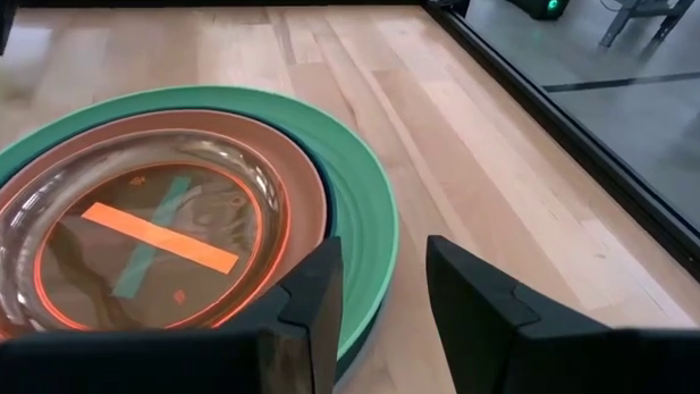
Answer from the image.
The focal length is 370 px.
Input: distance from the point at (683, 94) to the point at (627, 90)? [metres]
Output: 0.426 metres
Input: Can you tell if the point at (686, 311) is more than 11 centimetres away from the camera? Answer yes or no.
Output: Yes
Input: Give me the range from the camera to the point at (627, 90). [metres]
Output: 2.609 metres
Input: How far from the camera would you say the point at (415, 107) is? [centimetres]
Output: 38.4 centimetres
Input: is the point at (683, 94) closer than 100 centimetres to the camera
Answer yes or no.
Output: No
